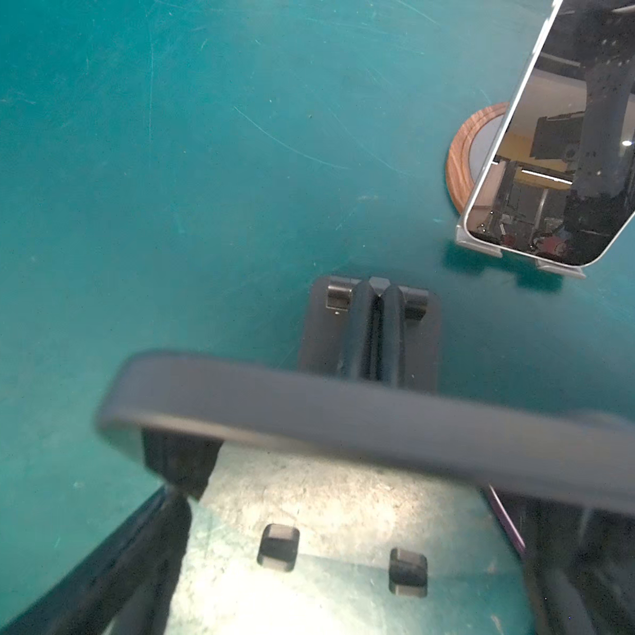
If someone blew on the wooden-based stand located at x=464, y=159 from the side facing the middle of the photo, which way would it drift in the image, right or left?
right
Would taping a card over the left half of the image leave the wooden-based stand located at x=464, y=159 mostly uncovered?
yes
